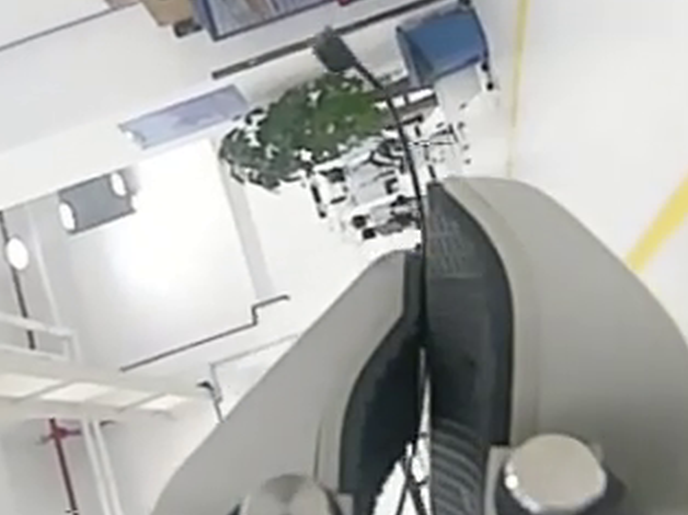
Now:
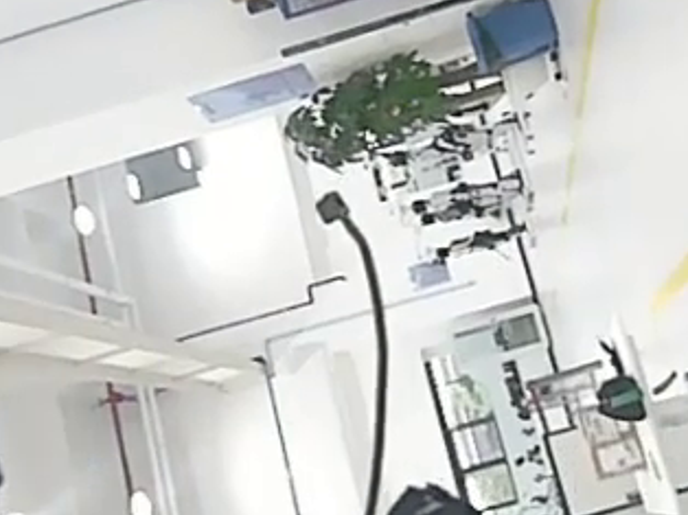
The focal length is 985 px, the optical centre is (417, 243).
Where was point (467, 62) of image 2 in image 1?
[399, 76]
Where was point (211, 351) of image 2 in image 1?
[156, 379]
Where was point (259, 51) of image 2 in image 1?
[189, 75]
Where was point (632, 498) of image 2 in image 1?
hidden
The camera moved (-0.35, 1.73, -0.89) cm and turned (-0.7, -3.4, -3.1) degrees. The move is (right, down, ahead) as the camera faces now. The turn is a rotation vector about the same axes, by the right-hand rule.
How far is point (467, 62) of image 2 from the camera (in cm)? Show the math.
Match in image 1: (399, 76)
Lens distortion: small
Without the rotation = (399, 76) rotated by (0.7, 3.4, 3.1) degrees = (467, 64)
Disparity in y = 64 - 62 = 2 px, too small to triangulate
Estimated depth ≈ 592.3 cm
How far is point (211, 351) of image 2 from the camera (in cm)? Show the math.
Match in image 1: (156, 379)
Lens distortion: small
Without the rotation = (156, 379) rotated by (0.7, 3.4, 3.1) degrees = (211, 352)
Disparity in y = 352 - 351 = 1 px, too small to triangulate
Estimated depth ≈ 774.6 cm
